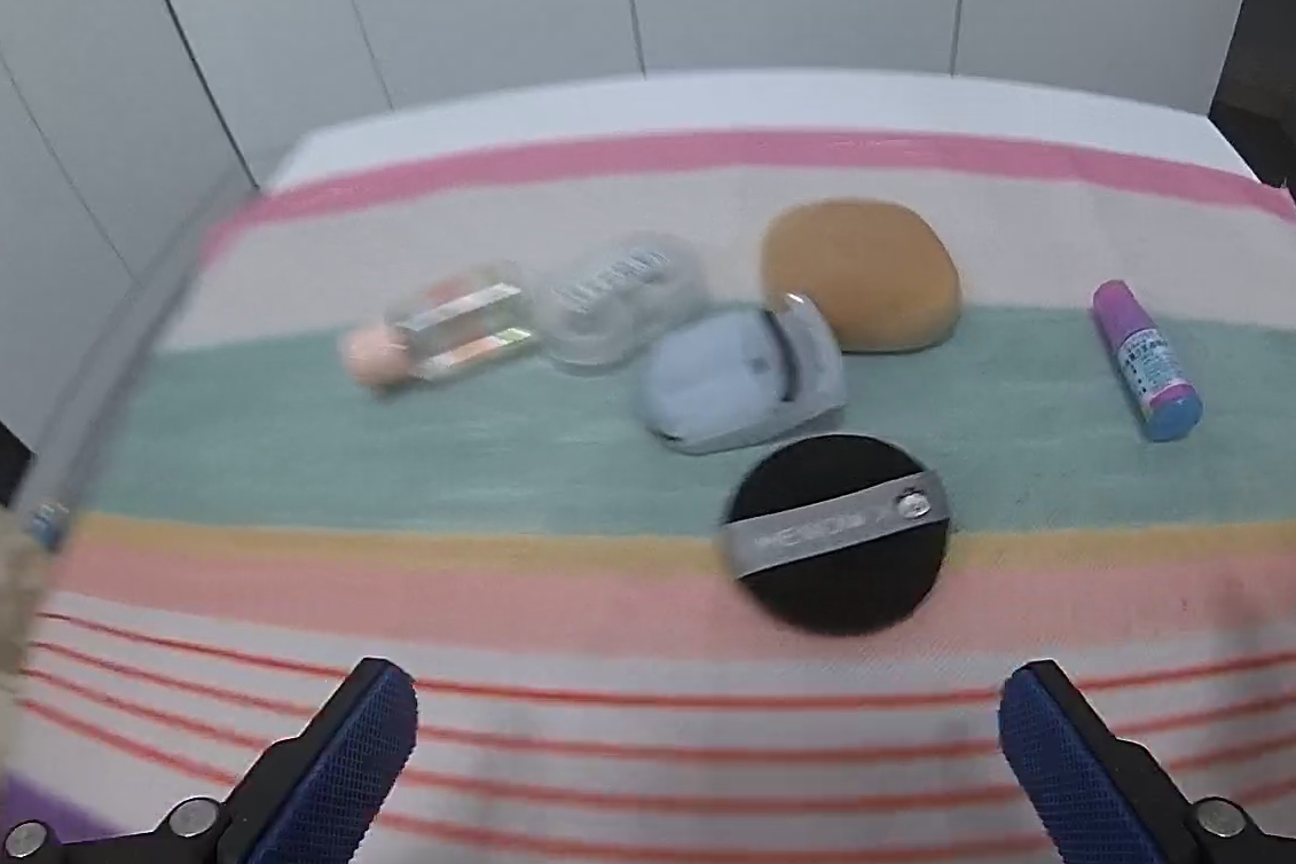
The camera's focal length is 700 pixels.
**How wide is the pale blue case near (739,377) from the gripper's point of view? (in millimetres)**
58 mm

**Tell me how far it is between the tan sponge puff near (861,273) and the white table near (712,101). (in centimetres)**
15.8 cm

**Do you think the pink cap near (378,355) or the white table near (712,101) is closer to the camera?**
the pink cap

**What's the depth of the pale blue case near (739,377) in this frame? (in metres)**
0.190 m

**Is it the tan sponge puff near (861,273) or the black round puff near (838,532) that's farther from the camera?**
the tan sponge puff

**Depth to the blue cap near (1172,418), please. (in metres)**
0.180 m

